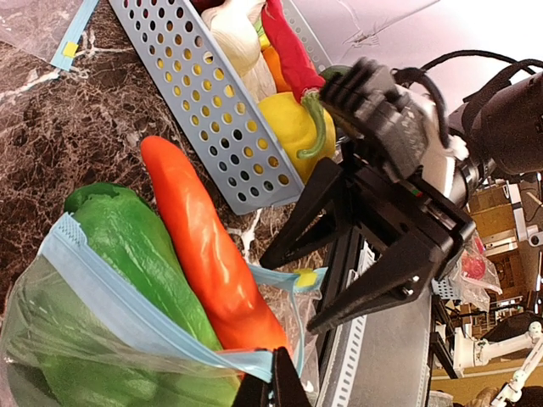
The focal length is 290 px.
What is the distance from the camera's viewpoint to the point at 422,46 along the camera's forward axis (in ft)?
1.574

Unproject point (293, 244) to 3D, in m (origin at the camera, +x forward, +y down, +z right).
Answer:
(0.192, 0.027, 0.020)

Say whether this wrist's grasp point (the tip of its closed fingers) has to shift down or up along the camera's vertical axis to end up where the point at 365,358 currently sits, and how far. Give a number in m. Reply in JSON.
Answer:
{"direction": "down", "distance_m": 0.162}

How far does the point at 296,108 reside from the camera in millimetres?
199

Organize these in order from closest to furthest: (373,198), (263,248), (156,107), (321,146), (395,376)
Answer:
(373,198), (321,146), (156,107), (263,248), (395,376)

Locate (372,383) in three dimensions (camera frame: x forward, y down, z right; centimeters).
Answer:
(35.4, 26.5, 16.1)

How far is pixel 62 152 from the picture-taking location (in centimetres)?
16.1

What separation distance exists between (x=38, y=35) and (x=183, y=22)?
12.2 centimetres

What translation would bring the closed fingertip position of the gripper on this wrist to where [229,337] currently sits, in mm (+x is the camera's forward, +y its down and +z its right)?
(48, 15, -21)

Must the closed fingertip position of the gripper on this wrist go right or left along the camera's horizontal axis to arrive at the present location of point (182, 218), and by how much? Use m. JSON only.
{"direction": "left", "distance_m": 0.039}

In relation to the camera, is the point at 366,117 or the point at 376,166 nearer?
the point at 366,117

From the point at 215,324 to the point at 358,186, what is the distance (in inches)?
4.44

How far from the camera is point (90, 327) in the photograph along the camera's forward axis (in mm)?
98

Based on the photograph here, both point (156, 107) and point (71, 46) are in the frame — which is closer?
point (71, 46)

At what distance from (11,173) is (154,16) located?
15.7 centimetres

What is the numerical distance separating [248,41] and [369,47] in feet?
1.475

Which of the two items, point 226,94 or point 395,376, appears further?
point 395,376

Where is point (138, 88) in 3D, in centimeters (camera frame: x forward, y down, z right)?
(21.8, -9.9, -10.7)

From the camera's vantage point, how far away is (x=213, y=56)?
18.1 cm

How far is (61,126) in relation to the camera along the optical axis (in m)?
0.163

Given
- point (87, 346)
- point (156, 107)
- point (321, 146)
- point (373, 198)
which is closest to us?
point (87, 346)

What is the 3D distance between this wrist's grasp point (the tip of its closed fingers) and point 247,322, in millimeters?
50

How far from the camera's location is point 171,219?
5.00 inches

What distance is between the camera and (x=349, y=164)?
18.6cm

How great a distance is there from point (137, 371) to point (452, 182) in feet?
0.649

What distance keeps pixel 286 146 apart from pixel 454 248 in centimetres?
12.5

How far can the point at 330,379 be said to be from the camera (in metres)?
0.289
